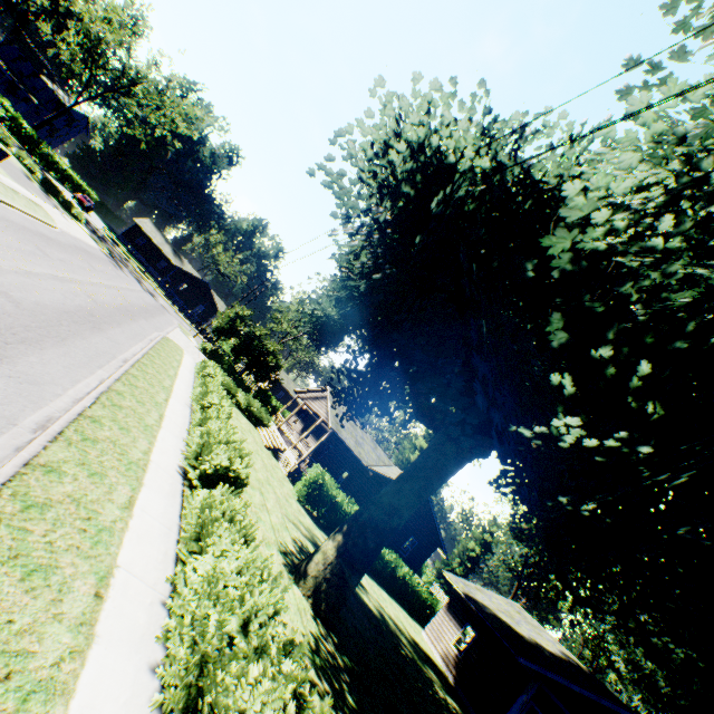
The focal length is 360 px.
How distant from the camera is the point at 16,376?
7.21 metres

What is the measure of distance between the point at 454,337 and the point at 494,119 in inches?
281

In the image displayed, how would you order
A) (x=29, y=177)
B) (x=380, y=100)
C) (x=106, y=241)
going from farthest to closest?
(x=106, y=241), (x=29, y=177), (x=380, y=100)

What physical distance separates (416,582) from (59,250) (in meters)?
30.0

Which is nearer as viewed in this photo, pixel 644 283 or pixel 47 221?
pixel 644 283

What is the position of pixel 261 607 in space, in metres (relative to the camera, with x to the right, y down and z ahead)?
(-1.44, 3.78, 5.39)

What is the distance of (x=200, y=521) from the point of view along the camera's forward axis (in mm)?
7715

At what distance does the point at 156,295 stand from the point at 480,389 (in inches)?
1914

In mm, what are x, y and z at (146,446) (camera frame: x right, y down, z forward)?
(-5596, 2390, 9500)

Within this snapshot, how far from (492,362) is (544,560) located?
23.5ft

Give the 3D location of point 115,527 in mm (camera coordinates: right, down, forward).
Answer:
(-4136, 2913, 6113)

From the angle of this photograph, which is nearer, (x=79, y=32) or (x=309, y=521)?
(x=309, y=521)

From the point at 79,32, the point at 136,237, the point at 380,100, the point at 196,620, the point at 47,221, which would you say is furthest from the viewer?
the point at 79,32

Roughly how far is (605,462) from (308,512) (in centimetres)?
1836

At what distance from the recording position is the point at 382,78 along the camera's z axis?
9.18 metres

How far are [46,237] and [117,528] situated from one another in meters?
19.7

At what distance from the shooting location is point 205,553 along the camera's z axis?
24.0 ft

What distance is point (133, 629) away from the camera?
16.0 feet

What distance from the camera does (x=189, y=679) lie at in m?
4.38

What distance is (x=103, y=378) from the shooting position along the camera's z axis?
1086 cm

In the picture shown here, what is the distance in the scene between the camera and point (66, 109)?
46.9m

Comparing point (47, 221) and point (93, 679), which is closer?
point (93, 679)

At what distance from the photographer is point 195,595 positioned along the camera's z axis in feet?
19.7
